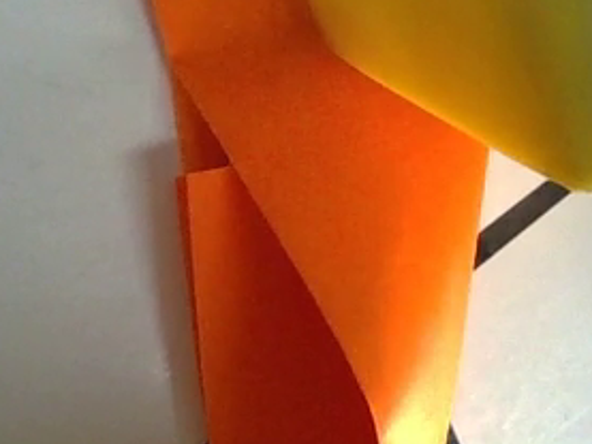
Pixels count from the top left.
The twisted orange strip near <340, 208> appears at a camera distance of 9 centimeters.
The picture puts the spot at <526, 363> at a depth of 12 centimeters.
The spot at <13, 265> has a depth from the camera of 8 centimeters.
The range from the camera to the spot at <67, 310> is 8 centimeters.
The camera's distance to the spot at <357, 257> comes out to 9 centimeters.
